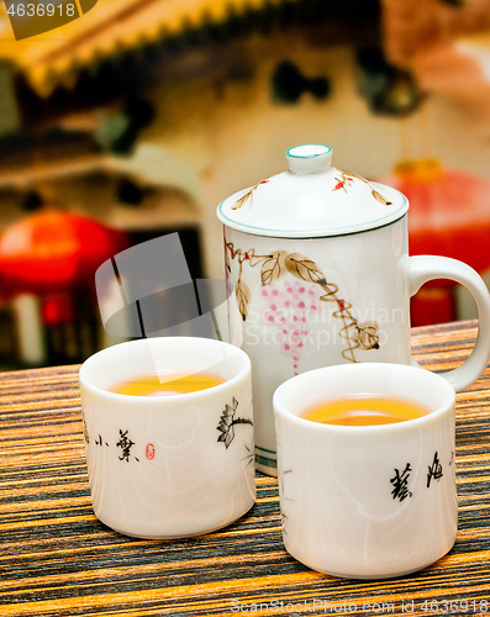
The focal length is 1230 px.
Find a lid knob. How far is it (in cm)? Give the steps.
Location: (309, 158)
Endpoints: (288, 161), (331, 157)
Span in pixels = √((331 − 288)² + (161 − 157)²) = 43 px
Real span ≈ 1.9 cm
Depth = focal length × real span / span in pixels = 1230 × 1.9 / 43 = 54.3 cm
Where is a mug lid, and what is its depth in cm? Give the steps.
Location: (311, 200)
Endpoints: (220, 205), (405, 198)
Span in pixels = √((405 − 220)² + (205 − 198)²) = 185 px
Real span ≈ 8.1 cm
Depth = focal length × real span / span in pixels = 1230 × 8.1 / 185 = 53.9 cm
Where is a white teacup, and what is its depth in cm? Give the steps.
Location: (368, 474)
Endpoints: (358, 365), (375, 578)
Span in pixels = √((375 − 358)² + (578 − 365)²) = 214 px
Real span ≈ 8.1 cm
Depth = focal length × real span / span in pixels = 1230 × 8.1 / 214 = 46.6 cm
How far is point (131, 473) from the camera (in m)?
0.495
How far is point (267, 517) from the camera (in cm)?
51.9
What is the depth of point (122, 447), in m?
0.495
